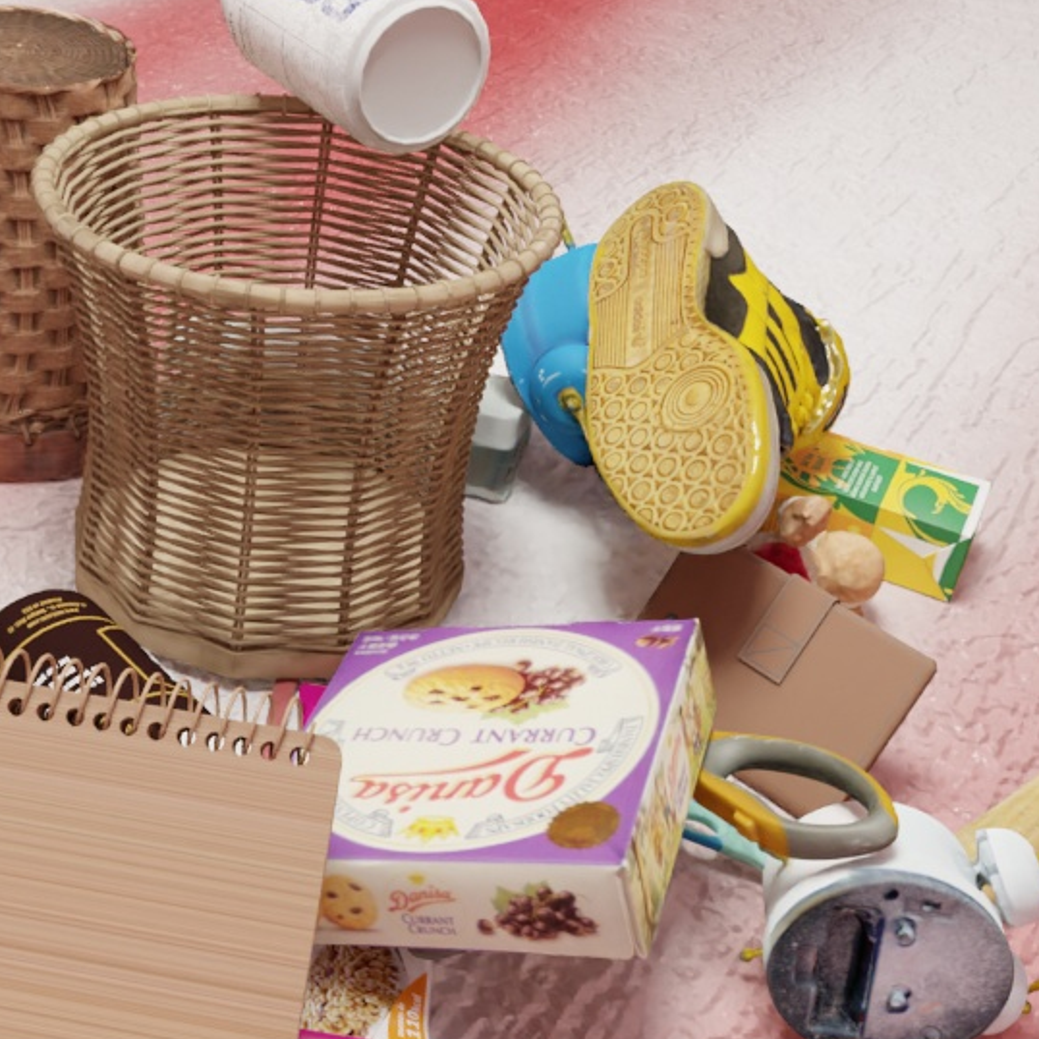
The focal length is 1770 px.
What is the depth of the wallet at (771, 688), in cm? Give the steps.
Edge pixels: (646, 601), (879, 756)
Physical span across the line of sight ≈ 12.1 cm
Apparent span = √((879 − 646)² + (756 − 601)²) = 280 px
Distance from the camera = focal length × physical span / apparent span = 1770 × 12.1 / 280 = 76.5 cm
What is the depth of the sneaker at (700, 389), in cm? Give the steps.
Edge pixels: (589, 270), (780, 477)
Physical span across the line of sight ≈ 13.2 cm
Apparent span = √((780 − 589)² + (477 − 270)²) = 282 px
Distance from the camera = focal length × physical span / apparent span = 1770 × 13.2 / 282 = 82.9 cm
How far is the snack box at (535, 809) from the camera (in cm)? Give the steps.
Edge pixels: (309, 729), (713, 729)
Physical span across the line of sight ≈ 14.8 cm
Apparent span = 713 − 309 = 404 px
Distance from the camera = focal length × physical span / apparent span = 1770 × 14.8 / 404 = 64.8 cm
